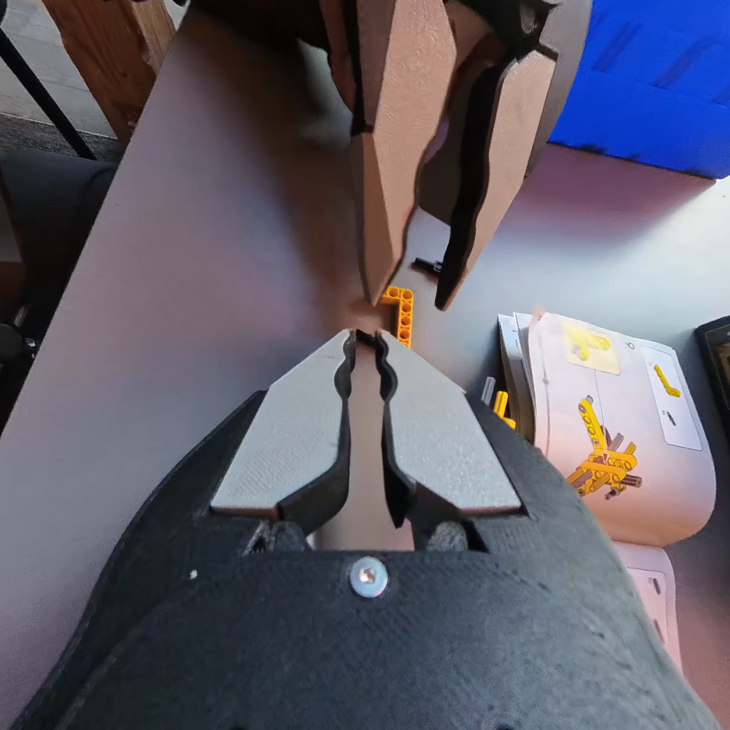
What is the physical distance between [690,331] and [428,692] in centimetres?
29.2

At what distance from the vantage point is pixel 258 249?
17.6 centimetres

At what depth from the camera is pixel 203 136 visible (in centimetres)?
18.9

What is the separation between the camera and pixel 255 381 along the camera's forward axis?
0.156 m

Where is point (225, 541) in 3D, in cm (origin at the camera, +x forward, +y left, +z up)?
(5.9, 2.6, -3.3)

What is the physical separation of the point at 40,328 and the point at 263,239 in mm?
236

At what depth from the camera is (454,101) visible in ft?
0.469

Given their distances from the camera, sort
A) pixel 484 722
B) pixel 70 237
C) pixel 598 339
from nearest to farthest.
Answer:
1. pixel 484 722
2. pixel 598 339
3. pixel 70 237

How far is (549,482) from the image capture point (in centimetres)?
6.9

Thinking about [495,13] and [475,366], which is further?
[475,366]

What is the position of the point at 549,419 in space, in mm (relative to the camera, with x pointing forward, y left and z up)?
(140, -83, -24)

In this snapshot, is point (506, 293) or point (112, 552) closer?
point (112, 552)

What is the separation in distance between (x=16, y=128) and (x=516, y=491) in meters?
1.609

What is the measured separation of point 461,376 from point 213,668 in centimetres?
15.9

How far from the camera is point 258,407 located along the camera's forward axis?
0.090 m

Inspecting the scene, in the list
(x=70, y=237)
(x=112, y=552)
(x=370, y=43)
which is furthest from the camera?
(x=70, y=237)

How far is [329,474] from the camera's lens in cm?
7.1

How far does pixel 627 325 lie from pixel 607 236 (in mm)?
71

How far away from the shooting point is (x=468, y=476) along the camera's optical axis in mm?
71

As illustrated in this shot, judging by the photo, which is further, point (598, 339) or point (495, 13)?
point (598, 339)

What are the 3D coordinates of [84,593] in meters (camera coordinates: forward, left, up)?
(0.122, 0.108, -0.088)

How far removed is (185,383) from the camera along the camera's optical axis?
15.0 centimetres

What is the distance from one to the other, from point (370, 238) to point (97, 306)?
0.136 metres
